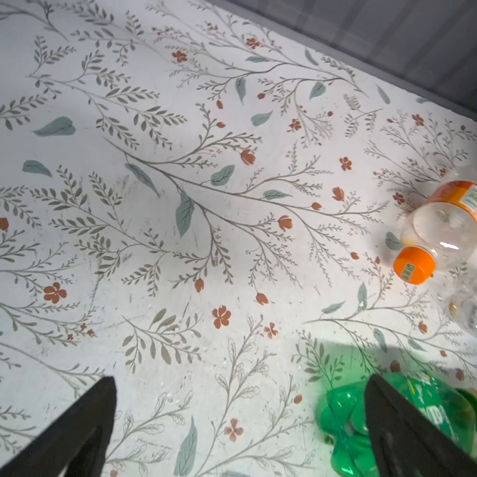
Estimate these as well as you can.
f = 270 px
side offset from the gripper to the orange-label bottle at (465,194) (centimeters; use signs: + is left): -22.5
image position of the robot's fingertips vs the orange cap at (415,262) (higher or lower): lower
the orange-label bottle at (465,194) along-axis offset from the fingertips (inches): 7.4
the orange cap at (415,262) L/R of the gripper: right
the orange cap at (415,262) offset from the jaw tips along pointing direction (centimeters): 14.4
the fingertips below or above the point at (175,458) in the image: above
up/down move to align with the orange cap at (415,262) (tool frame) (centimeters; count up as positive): -3.9
